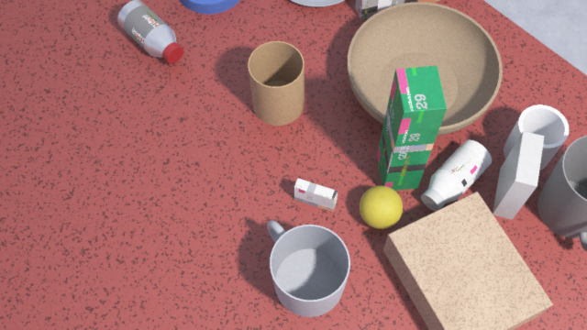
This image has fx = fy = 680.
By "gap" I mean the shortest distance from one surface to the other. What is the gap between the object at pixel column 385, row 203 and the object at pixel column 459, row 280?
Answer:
2cm
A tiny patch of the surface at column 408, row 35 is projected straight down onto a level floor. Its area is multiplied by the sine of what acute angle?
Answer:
56 degrees
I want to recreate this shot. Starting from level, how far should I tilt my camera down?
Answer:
64 degrees
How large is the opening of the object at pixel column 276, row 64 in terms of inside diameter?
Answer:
7cm
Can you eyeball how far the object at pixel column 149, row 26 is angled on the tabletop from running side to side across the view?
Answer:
46 degrees
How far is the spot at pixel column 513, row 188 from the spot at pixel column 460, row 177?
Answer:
8cm
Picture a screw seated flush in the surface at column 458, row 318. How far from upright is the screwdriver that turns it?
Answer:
0 degrees
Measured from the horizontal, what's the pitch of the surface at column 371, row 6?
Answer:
90 degrees
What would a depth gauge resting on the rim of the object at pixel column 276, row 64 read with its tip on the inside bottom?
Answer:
9cm
